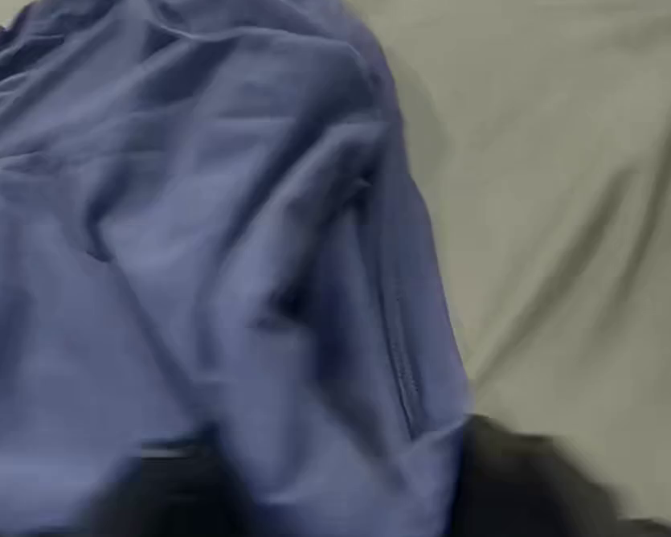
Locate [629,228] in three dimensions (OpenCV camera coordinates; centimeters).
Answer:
(9.4, -1.1, 12.6)

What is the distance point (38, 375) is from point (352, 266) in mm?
105

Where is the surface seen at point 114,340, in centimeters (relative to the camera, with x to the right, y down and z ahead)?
(-6.5, 2.2, 12.4)

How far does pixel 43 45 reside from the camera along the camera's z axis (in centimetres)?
22.4

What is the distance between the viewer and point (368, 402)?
0.358 feet

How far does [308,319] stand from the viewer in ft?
0.400

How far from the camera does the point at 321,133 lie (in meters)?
0.146

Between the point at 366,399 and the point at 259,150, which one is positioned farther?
the point at 259,150

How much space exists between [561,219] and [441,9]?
0.139 m

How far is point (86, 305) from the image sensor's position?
0.131 m

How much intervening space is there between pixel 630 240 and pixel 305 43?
0.439ft

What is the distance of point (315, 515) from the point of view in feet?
0.286

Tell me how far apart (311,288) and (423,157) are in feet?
0.203

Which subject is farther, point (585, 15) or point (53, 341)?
point (585, 15)

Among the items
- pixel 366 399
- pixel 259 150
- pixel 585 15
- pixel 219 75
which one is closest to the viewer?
pixel 366 399

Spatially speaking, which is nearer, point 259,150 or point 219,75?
point 259,150

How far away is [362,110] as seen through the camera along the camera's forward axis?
0.153 metres

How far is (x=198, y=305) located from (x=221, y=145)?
5.9cm

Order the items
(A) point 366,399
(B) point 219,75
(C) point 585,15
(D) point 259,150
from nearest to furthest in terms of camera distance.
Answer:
(A) point 366,399
(D) point 259,150
(B) point 219,75
(C) point 585,15

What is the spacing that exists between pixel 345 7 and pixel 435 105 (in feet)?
0.274

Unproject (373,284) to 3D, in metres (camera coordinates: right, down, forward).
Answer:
(0.010, 0.005, 0.126)

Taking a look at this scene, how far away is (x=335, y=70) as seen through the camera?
5.98 inches

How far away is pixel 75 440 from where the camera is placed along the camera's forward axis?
11.3 centimetres
